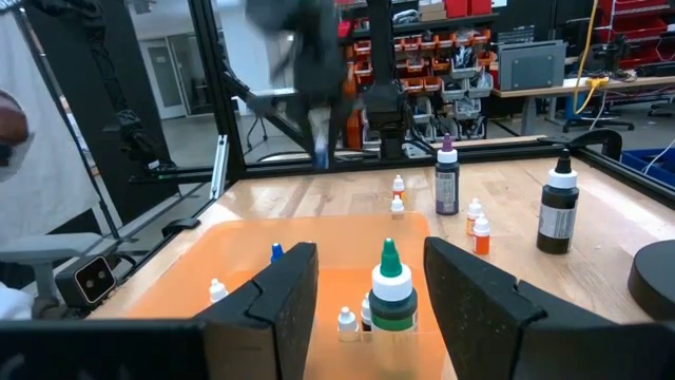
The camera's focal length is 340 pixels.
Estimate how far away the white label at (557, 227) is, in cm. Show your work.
True size ≈ 3.4 cm
Edge pixels: (557, 209), (557, 238)
Apparent size = 238 − 209 = 29 px
Distance from the camera = focal length × true size / apparent size = 340 × 3.4 / 29 = 39.9 cm
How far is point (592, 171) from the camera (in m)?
0.610
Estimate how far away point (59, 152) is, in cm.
204.6
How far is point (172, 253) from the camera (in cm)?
50.3
